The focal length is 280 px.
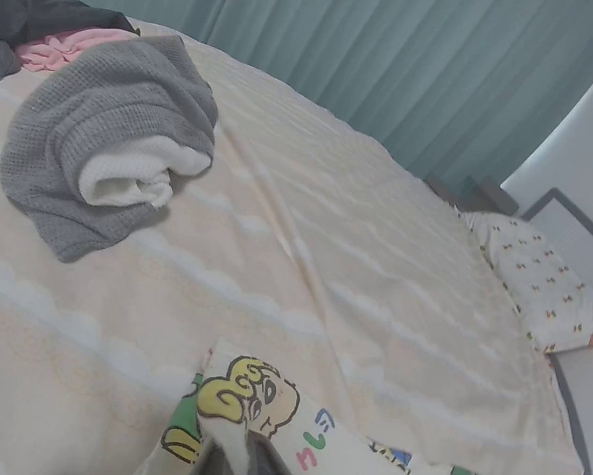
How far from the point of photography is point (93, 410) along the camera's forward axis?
80 millimetres

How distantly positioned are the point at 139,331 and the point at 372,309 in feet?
0.651

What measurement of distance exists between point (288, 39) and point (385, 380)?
1389mm

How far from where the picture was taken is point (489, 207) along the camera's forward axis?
4.457ft

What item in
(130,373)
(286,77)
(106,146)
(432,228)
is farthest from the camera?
(286,77)

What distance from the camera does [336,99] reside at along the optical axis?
4.360 ft

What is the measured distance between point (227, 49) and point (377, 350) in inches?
55.70

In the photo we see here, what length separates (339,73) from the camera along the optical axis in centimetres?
125.5

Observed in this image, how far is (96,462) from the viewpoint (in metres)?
0.067

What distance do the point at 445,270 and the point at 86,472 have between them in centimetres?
55.6

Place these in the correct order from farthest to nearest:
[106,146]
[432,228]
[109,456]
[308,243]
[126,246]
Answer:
1. [432,228]
2. [308,243]
3. [126,246]
4. [106,146]
5. [109,456]

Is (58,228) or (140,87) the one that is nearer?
(58,228)

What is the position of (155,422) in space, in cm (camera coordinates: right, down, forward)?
(-5.9, 7.9, 9.3)

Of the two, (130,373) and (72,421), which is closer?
(72,421)

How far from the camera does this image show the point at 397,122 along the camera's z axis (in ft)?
4.590

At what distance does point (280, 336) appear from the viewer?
165 mm

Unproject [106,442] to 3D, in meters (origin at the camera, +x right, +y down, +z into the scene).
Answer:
(-0.073, 0.081, 0.075)

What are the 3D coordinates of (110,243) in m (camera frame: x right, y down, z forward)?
(-0.110, 0.000, 0.145)

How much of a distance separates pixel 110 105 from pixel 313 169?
33.2cm

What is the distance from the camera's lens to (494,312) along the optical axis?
0.546 meters

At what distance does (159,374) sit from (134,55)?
20.2 centimetres

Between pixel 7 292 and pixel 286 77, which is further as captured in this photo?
pixel 286 77

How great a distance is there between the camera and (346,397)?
15.7 centimetres
